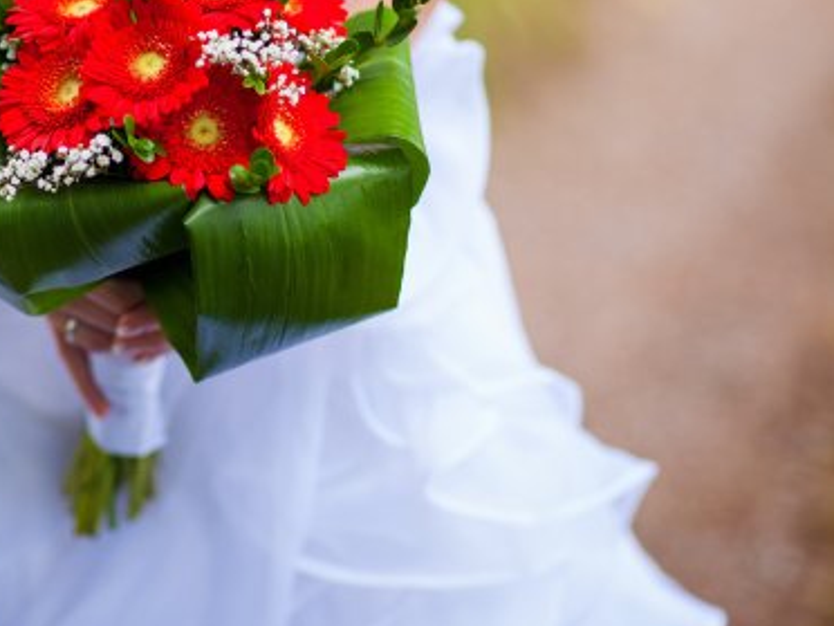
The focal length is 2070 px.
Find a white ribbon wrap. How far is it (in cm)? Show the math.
Pixel: (128, 404)
Opposite edges: (126, 355), (131, 456)
Apparent span = √((131 − 126)² + (456 − 355)²) = 101 px
True span ≈ 6.4 cm
Depth = focal length × true span ÷ apparent span = 2070 × 6.4 ÷ 101 = 131.2 cm
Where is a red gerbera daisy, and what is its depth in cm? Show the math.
Pixel: (299, 140)
Opposite edges: (290, 68), (308, 200)
Apparent span = √((308 − 290)² + (200 − 68)²) = 133 px
True span ≈ 6.9 cm
Depth = focal length × true span ÷ apparent span = 2070 × 6.9 ÷ 133 = 107.4 cm
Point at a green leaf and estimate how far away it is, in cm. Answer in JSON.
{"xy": [63, 238], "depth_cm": 109.7}
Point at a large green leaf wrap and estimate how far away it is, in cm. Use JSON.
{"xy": [169, 234], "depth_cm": 109.6}
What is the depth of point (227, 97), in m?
1.078
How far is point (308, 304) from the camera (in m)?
1.104
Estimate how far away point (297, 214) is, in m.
1.080
